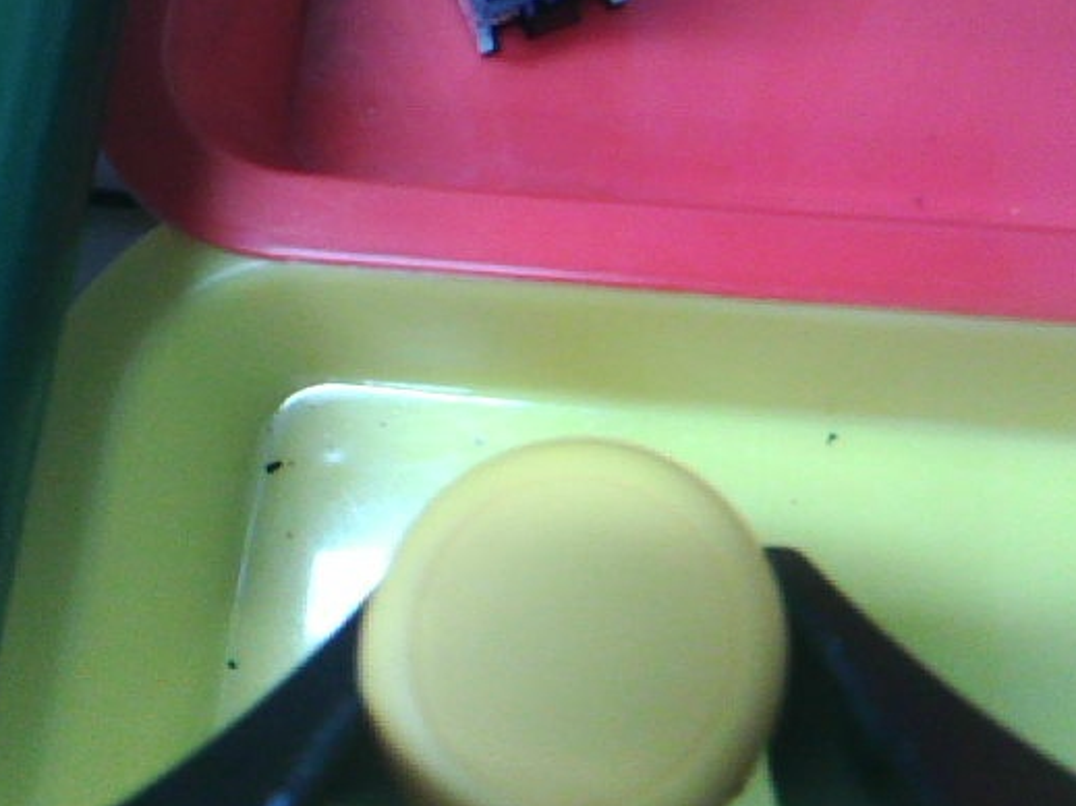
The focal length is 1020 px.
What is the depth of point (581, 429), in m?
0.18
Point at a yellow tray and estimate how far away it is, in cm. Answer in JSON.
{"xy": [1025, 494], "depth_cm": 17.2}
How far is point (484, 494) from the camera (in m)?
0.09
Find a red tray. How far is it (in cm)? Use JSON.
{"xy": [954, 96], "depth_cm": 18.7}
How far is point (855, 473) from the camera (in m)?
0.17
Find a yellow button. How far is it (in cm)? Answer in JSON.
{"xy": [573, 655], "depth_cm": 8.6}
